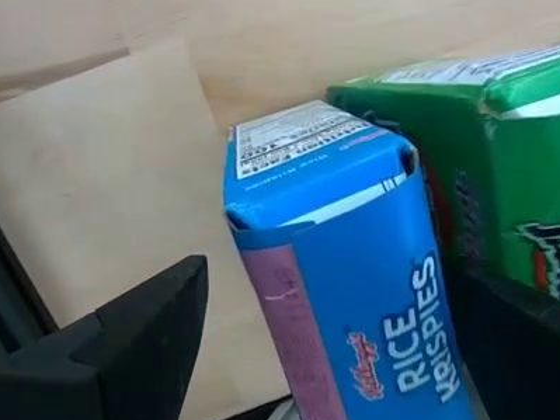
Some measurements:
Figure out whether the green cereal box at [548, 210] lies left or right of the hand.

right

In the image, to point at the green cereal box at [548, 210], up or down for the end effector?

up

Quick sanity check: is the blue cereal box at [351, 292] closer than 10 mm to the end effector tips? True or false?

false

